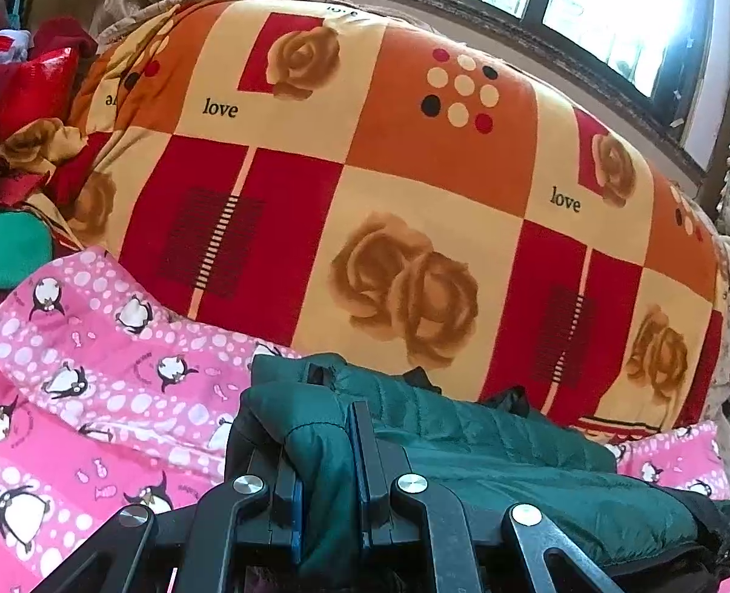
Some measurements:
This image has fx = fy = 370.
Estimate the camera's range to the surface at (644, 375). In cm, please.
53.7 cm
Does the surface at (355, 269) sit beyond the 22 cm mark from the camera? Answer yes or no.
yes
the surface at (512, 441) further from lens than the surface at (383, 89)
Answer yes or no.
no
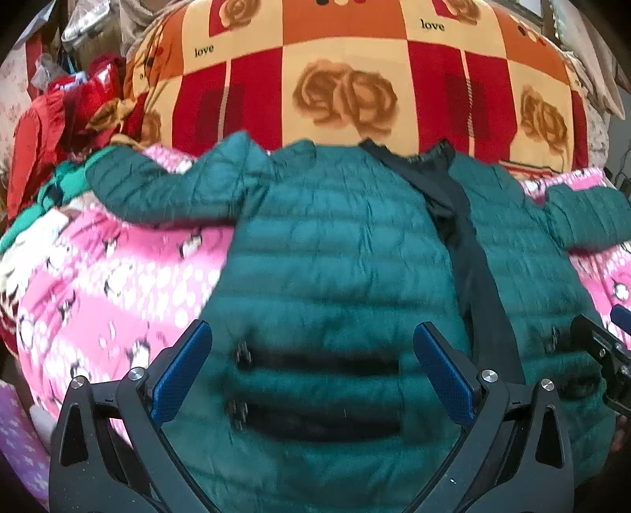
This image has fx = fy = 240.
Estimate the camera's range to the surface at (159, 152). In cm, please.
40.9 cm
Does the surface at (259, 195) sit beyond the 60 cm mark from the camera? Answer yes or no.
no
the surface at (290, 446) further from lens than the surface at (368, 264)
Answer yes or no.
no
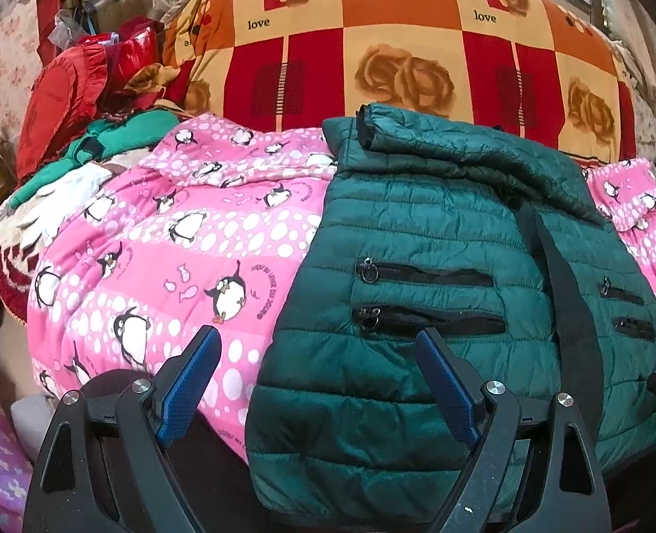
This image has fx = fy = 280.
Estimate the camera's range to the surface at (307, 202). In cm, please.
29.7 cm
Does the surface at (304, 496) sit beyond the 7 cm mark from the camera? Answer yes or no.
yes
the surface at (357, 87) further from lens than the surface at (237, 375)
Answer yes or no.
yes
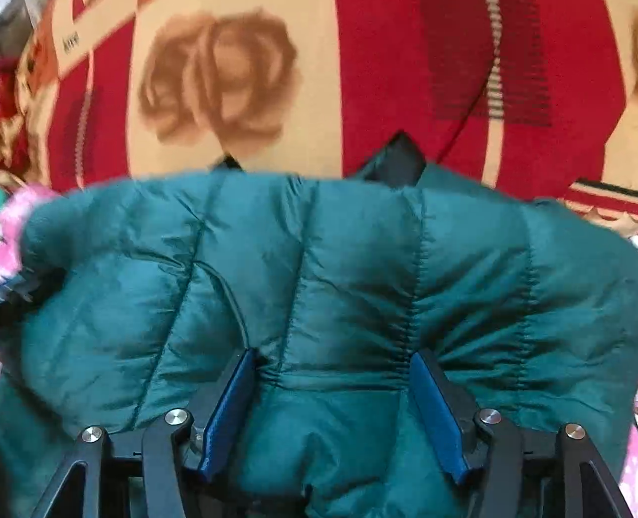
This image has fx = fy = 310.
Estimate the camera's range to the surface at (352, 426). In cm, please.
9.1 cm
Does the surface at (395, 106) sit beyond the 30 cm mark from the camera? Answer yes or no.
no
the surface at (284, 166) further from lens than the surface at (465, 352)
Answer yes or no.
yes
